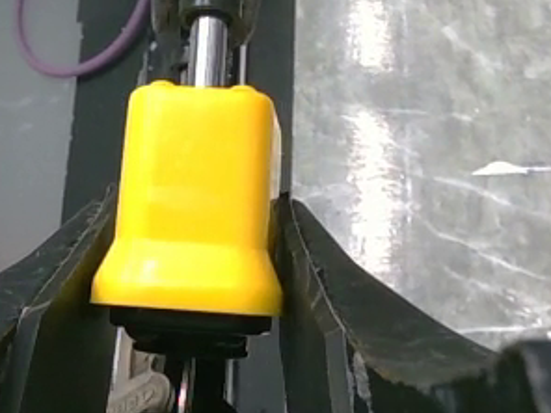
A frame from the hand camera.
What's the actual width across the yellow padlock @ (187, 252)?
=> 2.5 cm
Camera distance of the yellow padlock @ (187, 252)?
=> 11.8 cm
